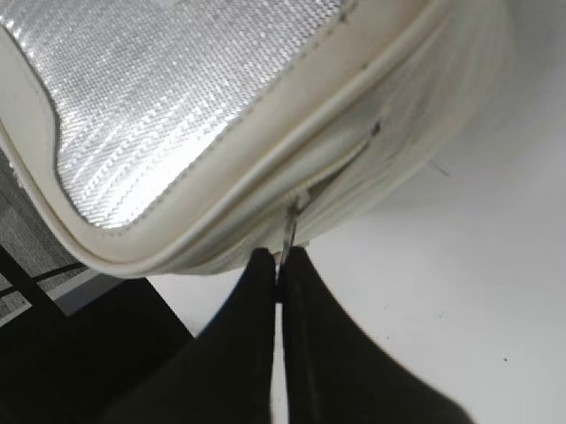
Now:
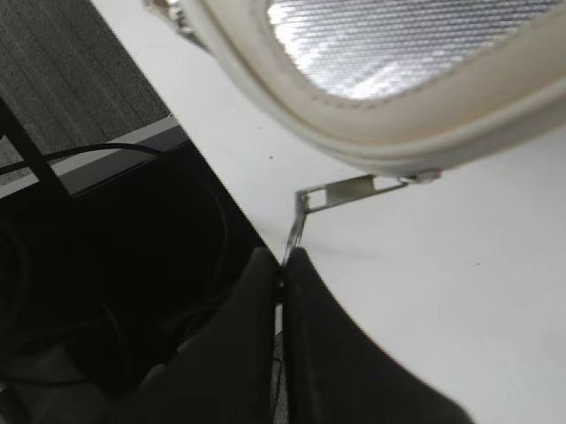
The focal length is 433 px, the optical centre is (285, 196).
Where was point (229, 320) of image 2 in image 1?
on the gripper
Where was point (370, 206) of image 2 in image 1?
hidden
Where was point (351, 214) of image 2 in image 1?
hidden
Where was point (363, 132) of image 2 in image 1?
[120, 255]
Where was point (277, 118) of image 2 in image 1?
[73, 249]
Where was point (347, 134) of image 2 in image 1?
[112, 257]
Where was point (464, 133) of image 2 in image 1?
[181, 246]
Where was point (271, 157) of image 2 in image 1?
hidden
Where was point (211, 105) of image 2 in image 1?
hidden
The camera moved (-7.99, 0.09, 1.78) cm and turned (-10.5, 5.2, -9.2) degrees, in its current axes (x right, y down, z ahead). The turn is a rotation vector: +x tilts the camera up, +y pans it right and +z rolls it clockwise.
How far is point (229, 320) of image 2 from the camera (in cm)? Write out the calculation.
In image 1: it moves with the camera, so can't triangulate
Depth by eye ≈ 8.3 cm
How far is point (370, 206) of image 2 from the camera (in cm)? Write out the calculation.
In image 1: hidden, so can't triangulate
Depth by eye ≈ 24.4 cm
